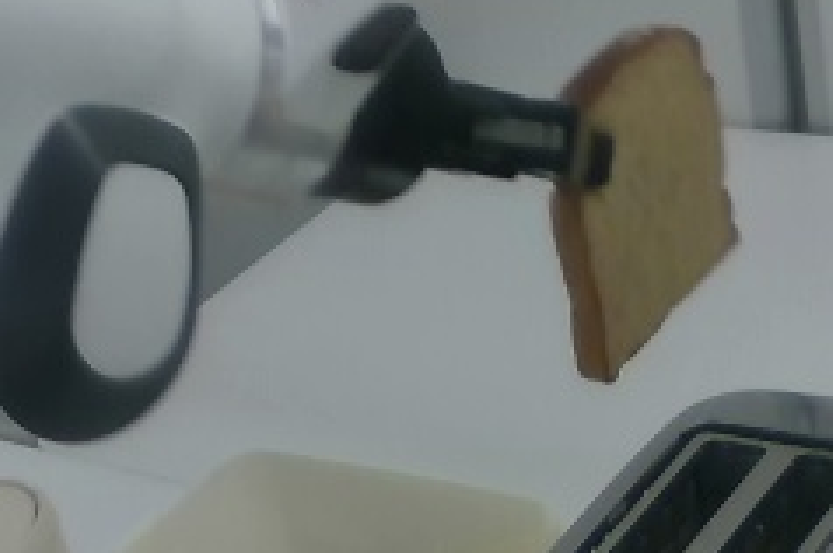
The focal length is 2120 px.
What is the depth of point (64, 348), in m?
0.684
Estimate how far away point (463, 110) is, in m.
0.815
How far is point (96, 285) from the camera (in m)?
0.684
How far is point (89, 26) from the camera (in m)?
0.681
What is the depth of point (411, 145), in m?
0.803
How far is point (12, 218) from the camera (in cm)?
67.8
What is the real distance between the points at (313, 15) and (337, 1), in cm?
1.0
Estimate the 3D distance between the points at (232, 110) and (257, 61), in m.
0.019
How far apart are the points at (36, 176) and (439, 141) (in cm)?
19.0
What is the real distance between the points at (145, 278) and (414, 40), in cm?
17.3
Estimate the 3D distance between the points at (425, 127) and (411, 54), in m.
0.028
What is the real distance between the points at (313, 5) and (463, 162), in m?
0.129
